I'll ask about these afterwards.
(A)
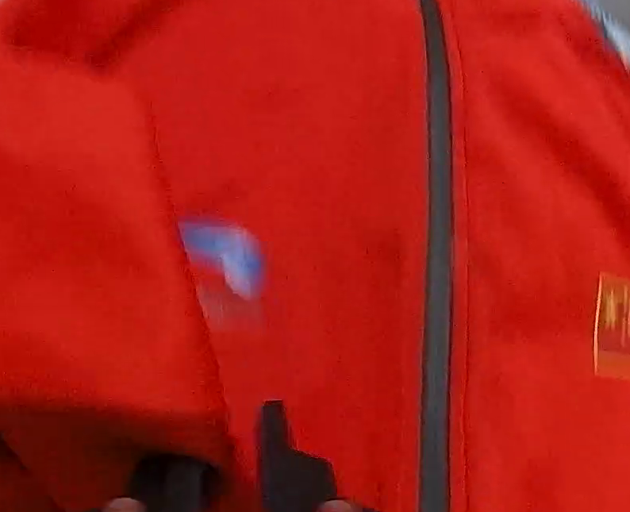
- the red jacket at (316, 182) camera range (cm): 20
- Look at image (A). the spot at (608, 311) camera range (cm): 21
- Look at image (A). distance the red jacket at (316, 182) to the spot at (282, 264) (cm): 4
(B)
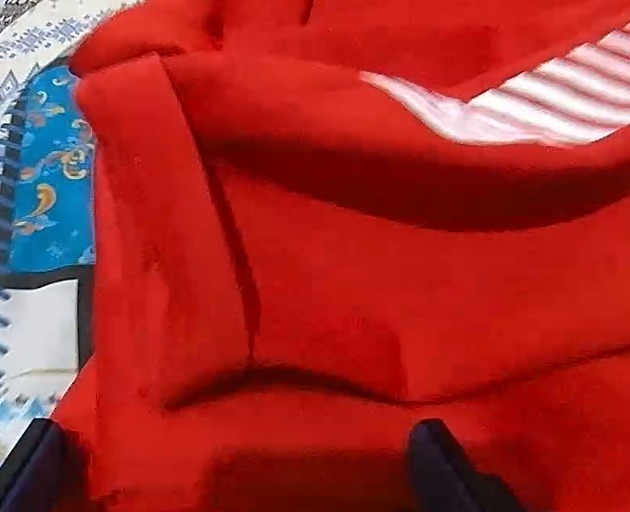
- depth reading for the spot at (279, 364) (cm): 11
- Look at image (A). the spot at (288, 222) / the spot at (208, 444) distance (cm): 11
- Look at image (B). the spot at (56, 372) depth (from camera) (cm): 13
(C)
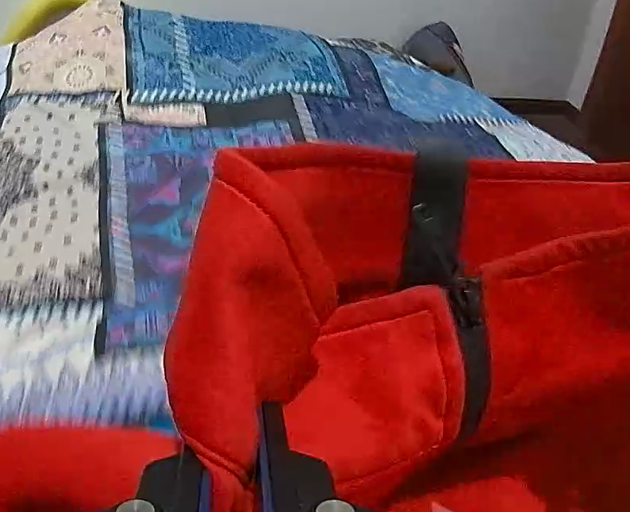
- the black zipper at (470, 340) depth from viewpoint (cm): 15
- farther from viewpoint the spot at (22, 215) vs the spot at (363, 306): spot at (22, 215)
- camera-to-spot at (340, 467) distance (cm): 14
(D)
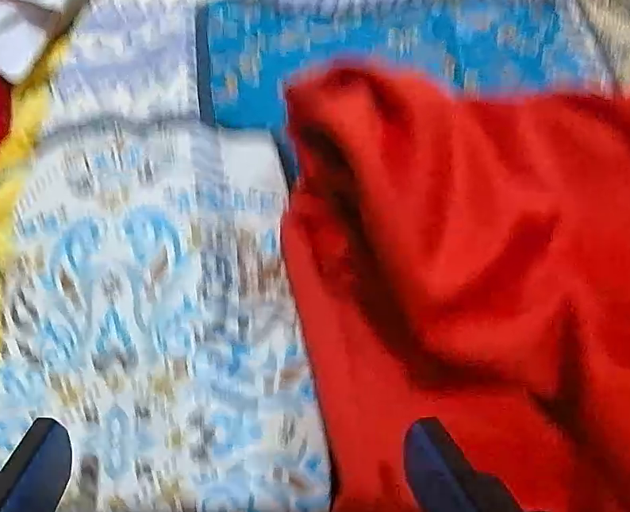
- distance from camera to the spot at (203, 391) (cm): 14
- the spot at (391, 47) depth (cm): 28
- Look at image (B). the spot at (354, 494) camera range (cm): 10
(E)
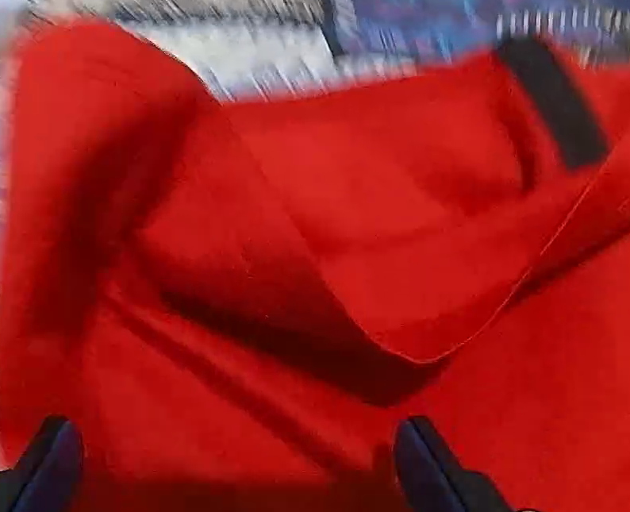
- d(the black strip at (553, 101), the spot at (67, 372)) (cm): 23
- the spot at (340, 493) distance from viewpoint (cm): 13
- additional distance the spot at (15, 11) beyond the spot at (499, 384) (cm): 17
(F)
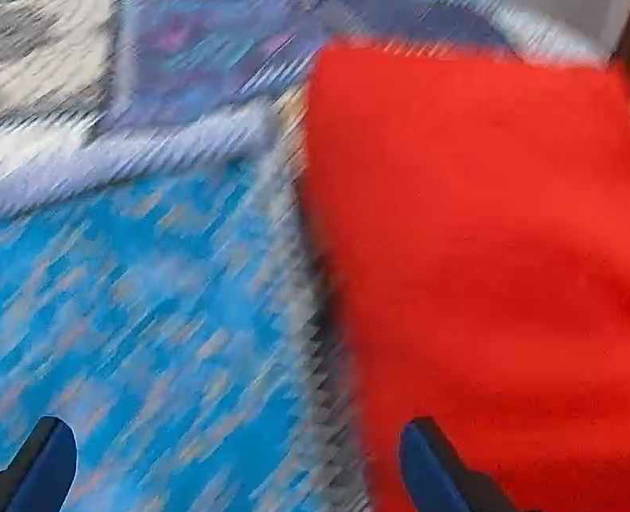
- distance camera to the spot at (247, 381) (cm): 23
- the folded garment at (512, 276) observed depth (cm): 17
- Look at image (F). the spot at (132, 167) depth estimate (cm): 28
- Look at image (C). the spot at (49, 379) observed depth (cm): 26
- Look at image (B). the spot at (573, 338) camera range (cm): 12
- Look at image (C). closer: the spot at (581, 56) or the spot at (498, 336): spot at (498, 336)
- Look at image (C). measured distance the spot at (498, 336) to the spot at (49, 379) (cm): 25
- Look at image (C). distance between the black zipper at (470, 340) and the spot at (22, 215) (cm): 35
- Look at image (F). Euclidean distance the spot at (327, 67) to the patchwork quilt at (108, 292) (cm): 17
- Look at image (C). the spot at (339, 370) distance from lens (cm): 14
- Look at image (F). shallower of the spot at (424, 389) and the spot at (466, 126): spot at (424, 389)
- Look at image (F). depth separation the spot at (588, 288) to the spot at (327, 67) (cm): 6
